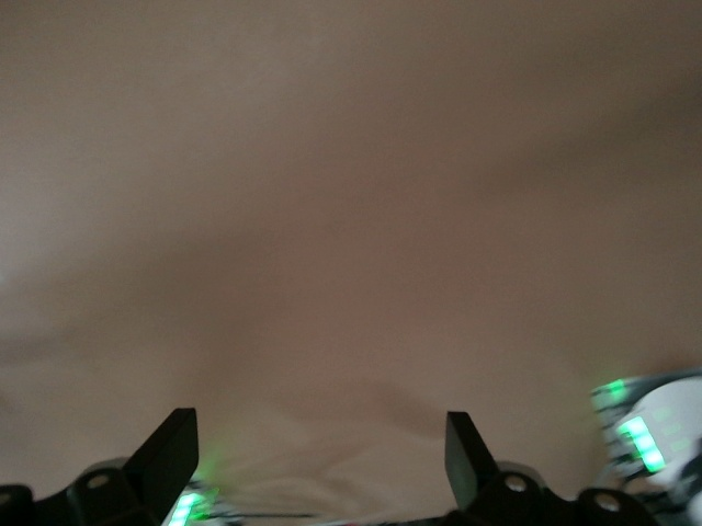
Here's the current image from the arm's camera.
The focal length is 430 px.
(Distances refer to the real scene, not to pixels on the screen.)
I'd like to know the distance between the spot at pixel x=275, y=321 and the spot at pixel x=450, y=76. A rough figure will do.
432 mm
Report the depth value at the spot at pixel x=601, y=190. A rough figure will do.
487 mm
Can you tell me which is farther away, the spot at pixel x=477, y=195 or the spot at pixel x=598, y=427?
the spot at pixel x=598, y=427
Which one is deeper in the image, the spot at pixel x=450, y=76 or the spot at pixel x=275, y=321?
the spot at pixel x=275, y=321
